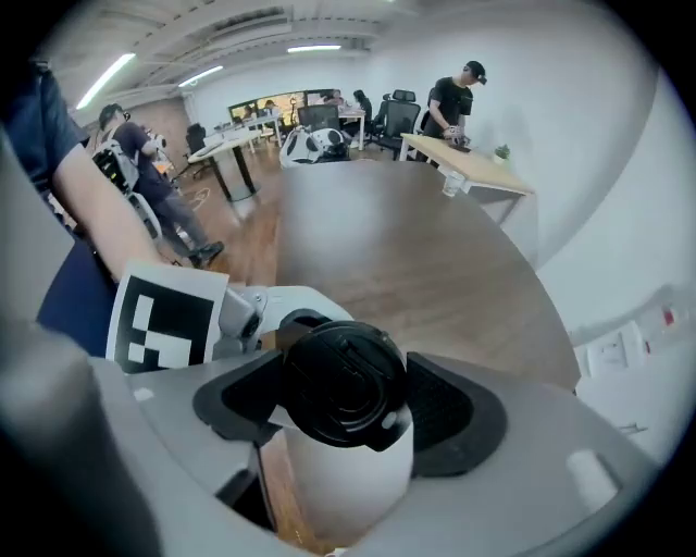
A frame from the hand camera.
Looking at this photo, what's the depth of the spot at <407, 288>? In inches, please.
About 13.3 in.
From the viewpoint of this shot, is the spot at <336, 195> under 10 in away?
No.
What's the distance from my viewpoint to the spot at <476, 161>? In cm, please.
About 92.4 cm.
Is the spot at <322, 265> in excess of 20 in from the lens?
No.
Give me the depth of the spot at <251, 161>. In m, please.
About 2.501 m.
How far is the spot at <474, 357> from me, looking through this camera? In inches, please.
About 9.8 in.
